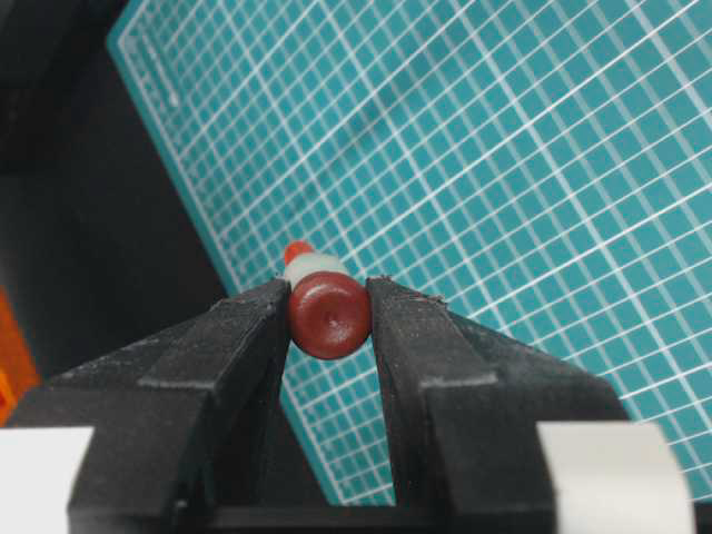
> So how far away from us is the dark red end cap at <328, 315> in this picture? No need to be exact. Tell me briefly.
15 centimetres.
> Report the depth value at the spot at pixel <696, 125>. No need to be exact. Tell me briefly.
The camera is 22 centimetres from the spot at pixel <696, 125>.
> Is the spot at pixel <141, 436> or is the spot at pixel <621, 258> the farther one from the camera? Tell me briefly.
Looks like the spot at pixel <621, 258>.
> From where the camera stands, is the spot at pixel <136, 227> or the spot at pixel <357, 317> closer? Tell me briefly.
Should be the spot at pixel <357, 317>.
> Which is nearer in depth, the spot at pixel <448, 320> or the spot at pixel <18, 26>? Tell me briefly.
The spot at pixel <448, 320> is closer to the camera.
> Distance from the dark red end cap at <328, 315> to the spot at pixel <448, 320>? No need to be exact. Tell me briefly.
They're about 4 centimetres apart.
